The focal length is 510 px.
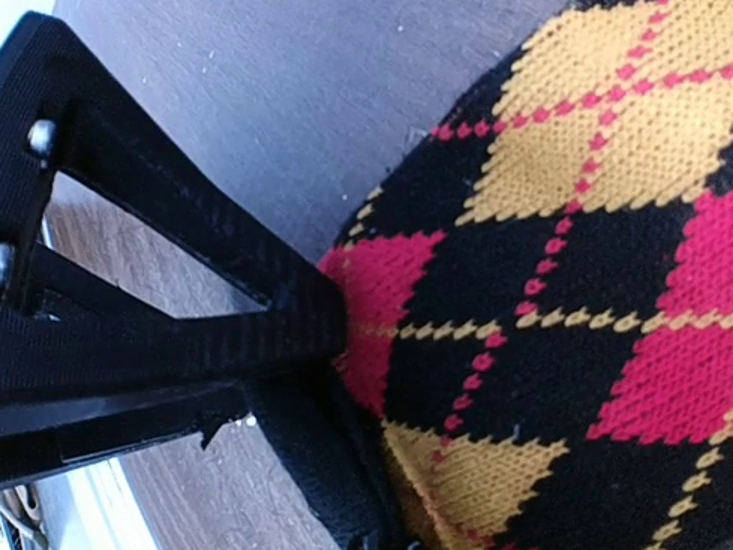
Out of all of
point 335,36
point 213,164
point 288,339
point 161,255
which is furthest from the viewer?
point 161,255

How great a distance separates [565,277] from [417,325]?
2.6cm

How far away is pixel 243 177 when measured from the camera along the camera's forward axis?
0.13m

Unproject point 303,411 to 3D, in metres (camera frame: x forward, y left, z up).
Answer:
(0.096, 0.012, -0.026)

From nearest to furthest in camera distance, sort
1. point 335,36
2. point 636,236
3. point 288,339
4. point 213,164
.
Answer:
point 636,236
point 288,339
point 335,36
point 213,164

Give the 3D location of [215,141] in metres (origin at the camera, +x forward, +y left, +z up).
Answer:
(0.142, 0.044, 0.039)

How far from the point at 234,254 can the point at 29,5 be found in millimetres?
553

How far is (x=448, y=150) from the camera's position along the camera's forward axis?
3.16 inches

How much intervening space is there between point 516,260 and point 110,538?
0.30 meters

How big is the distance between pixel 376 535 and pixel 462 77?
8.3 cm

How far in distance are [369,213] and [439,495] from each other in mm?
50

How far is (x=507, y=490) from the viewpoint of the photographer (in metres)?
0.07

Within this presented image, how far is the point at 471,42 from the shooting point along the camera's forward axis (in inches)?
3.21

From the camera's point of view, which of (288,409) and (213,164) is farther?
(213,164)

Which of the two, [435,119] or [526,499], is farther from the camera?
[435,119]

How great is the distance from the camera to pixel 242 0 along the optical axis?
5.22 inches

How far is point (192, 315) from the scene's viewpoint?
0.15 meters

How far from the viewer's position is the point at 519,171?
7.1 cm

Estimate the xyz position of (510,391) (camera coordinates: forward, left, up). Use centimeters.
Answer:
(7.0, -2.1, -1.7)

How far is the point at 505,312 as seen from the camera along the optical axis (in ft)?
0.23

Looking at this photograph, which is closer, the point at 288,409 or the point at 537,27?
the point at 537,27

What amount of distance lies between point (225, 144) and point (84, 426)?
0.276 feet

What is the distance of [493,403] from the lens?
7.2 centimetres
